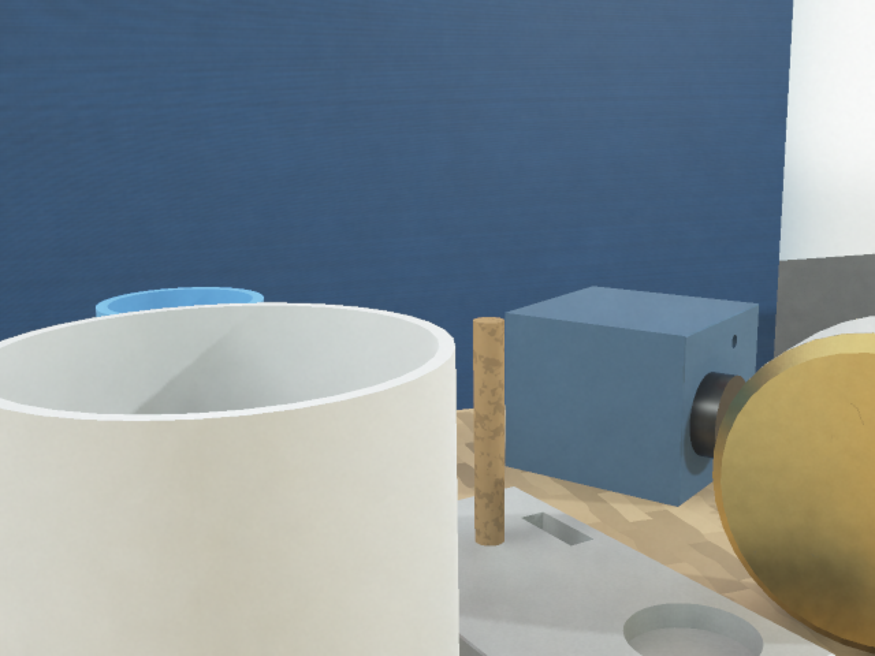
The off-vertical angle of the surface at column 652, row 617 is 0 degrees.
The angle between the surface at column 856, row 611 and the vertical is 0 degrees.
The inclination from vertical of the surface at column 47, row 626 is 0 degrees.
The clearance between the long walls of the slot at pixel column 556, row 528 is 0.009 m.
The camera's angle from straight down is 78 degrees.
